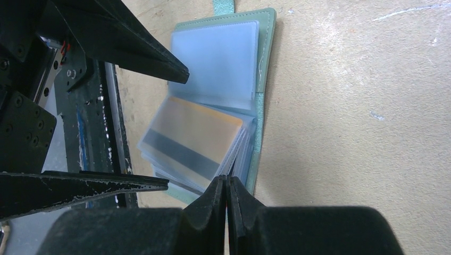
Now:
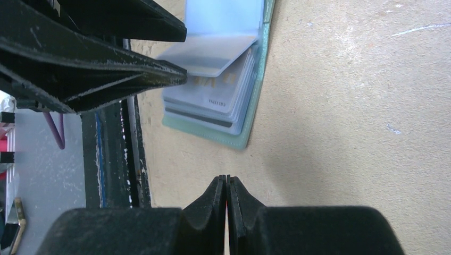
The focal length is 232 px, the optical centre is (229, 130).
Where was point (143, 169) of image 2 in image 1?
[129, 168]
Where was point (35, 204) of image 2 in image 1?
hidden
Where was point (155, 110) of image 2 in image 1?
[138, 107]
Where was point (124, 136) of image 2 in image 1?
[107, 135]
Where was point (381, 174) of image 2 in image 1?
[366, 161]
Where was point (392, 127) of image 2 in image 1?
[375, 114]
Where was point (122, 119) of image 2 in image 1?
[104, 117]
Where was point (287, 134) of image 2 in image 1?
[272, 125]
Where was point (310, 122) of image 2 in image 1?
[295, 112]
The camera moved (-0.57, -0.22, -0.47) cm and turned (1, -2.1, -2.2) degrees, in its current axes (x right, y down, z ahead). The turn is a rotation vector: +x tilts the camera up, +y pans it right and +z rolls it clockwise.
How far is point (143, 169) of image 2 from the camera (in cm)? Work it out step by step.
In image 1: (129, 168)
Lens distortion: small
With the camera's turn undone = (129, 168) rotated by (-1, 2.1, 2.2) degrees = (137, 168)
Parallax in x = 137 - 143 = -6 px, too small to triangulate
Depth ≈ 27.4 cm
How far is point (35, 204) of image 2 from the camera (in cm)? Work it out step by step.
In image 1: hidden, so can't triangulate
Depth ≈ 46.8 cm
